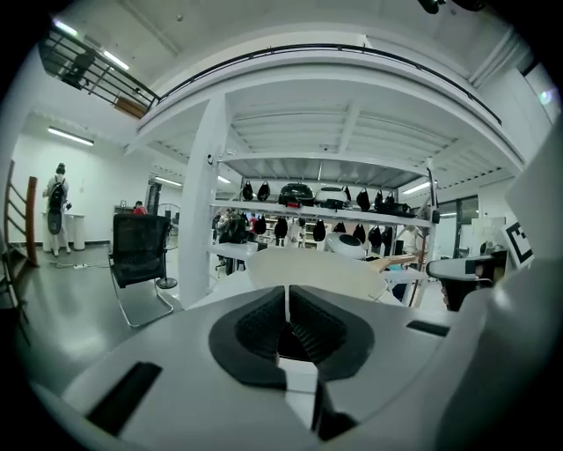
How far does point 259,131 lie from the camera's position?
2.157 meters

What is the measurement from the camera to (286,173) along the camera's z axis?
4.717 feet

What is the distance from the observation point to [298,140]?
2.346 metres

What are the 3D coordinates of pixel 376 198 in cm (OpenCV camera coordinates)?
(113.9, -30.3, 140.8)

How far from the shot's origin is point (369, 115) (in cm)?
138.2

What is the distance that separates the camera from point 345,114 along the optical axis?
1476mm

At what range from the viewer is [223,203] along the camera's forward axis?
1139 mm

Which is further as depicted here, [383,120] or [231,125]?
[231,125]

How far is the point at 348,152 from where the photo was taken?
243.5cm

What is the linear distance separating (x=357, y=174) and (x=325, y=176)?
355mm

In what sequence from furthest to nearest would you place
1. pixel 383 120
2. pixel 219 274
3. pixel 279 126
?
pixel 219 274 > pixel 279 126 > pixel 383 120

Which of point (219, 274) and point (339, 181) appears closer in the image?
point (339, 181)

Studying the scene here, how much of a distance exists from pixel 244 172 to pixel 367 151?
2465 mm

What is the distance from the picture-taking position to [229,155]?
1161 millimetres

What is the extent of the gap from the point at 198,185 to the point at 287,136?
1.970 m

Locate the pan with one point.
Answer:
(317,269)

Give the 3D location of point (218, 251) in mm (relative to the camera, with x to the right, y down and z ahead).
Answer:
(-580, 255, 1129)

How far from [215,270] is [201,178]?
8.260ft
